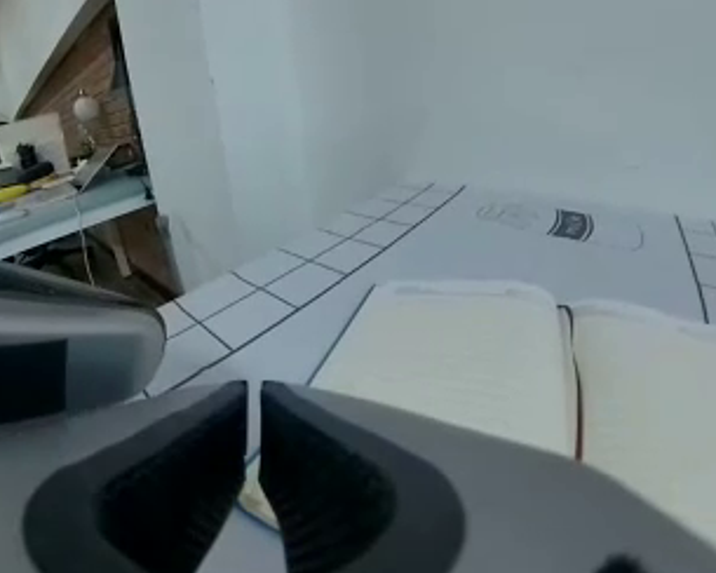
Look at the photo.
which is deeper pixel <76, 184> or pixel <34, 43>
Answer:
pixel <34, 43>
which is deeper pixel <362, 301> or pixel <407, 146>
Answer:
pixel <407, 146>
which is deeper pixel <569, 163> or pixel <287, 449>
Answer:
pixel <569, 163>
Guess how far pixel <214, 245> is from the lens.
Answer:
roughly 71.9 cm
